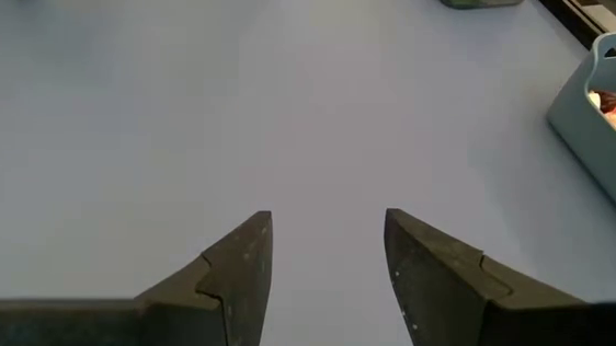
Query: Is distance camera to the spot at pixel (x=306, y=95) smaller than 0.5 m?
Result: yes
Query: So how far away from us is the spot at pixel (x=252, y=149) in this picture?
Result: Roughly 302 mm from the viewpoint.
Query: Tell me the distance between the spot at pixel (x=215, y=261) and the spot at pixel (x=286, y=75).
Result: Around 305 mm, point to point.
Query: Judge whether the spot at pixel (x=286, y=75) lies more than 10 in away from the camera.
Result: yes
